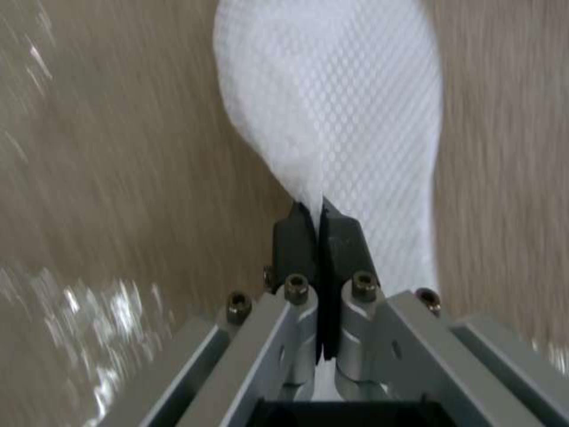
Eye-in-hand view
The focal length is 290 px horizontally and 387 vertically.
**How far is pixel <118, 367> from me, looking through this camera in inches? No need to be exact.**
I'd say 5 inches.

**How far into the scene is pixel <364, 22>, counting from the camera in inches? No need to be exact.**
Looks like 6 inches.

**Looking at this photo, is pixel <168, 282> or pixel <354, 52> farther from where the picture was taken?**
Pixel <354, 52> is more distant.

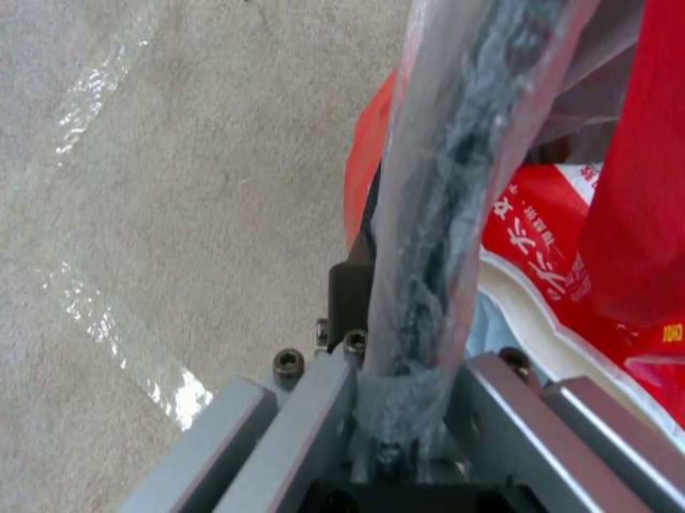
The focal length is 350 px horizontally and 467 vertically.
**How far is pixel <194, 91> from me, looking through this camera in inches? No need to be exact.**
I'd say 17 inches.

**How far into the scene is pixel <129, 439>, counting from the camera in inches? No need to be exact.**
Looks like 15 inches.

